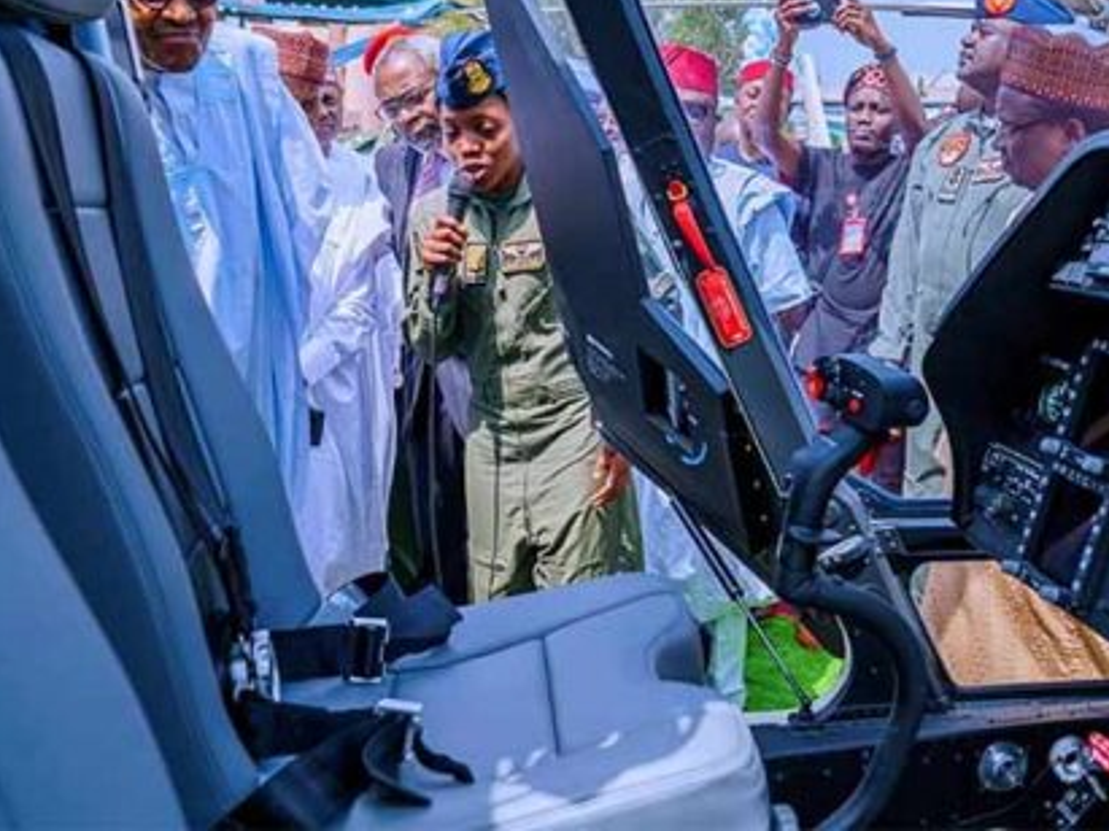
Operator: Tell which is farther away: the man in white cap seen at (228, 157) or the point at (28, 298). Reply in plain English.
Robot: The man in white cap seen at (228, 157) is farther.
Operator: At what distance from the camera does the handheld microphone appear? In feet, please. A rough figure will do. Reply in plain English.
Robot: Its depth is about 11 feet.
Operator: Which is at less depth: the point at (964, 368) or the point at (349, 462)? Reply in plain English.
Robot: The point at (964, 368), it seems.
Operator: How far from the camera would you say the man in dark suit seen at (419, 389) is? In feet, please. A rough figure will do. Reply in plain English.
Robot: Its depth is about 13 feet.
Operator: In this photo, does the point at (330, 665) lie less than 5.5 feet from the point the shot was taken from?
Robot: No
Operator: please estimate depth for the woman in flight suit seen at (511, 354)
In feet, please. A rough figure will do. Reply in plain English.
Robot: It's 11 feet away.
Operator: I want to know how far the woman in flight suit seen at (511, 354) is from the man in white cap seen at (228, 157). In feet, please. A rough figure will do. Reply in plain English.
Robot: Straight line: 2 feet.
